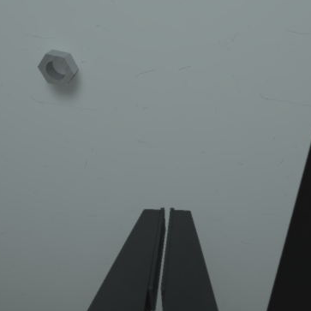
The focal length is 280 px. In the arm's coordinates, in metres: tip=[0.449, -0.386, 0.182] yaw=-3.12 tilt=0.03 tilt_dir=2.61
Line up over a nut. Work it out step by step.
Nut: at (52, 73)
Spot straight below the gripper: (181, 77)
Offset right in the picture ≈ -0.112 m
Offset up in the picture ≈ 0.003 m
Picture right, in the arm's axes = (cos(yaw), sin(yaw)) = (cos(-3.12), sin(-3.12)) = (-1.000, -0.022)
Picture up, in the arm's axes = (-sin(yaw), cos(yaw)) = (0.022, -1.000)
Move = offset right · picture right + offset up · picture up = -0.112 · (-1.000, -0.022) + 0.003 · (0.022, -1.000) = (0.112, -0.001) m
Goal = tip + move = (0.449, -0.386) + (0.112, -0.001) = (0.561, -0.387) m
Distance to move = √(0.112² + (-0.001)²) = 0.112 m
Lined up to begin with (within 0.02 m)? 0.112 ≥ 0.02, so no
